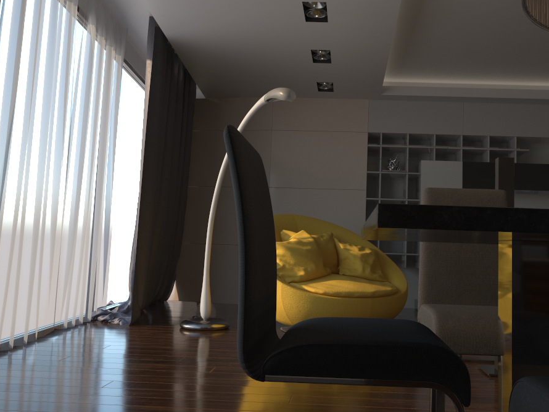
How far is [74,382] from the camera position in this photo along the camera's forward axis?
9.05 ft

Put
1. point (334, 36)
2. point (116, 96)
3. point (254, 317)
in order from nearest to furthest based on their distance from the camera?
point (254, 317) → point (334, 36) → point (116, 96)

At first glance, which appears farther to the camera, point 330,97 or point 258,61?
point 330,97

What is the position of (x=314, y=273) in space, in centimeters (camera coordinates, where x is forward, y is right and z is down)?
(435, 32, 54)

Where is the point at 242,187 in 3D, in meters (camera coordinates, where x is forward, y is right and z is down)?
(1.24, -0.07, -0.04)

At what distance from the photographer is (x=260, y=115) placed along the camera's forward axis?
261 inches

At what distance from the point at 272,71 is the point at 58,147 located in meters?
2.43

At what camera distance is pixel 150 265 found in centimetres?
559

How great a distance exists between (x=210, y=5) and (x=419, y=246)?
3.63 metres

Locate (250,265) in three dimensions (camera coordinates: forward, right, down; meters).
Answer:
(1.21, -0.05, 0.13)

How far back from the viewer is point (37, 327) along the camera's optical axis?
3921 millimetres

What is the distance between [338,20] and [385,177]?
9.25 feet

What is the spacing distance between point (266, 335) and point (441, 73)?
5216mm

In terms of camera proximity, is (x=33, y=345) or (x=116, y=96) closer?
(x=33, y=345)

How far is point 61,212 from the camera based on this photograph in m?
4.16

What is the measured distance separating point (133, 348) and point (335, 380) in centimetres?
275

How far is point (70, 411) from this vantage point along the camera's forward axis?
7.52 ft

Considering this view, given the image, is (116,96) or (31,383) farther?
(116,96)

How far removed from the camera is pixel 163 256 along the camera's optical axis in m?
5.95

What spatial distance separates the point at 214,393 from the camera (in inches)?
101

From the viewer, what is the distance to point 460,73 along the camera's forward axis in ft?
19.1

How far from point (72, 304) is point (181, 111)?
247 cm

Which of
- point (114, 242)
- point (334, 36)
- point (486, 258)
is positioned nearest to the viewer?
point (486, 258)
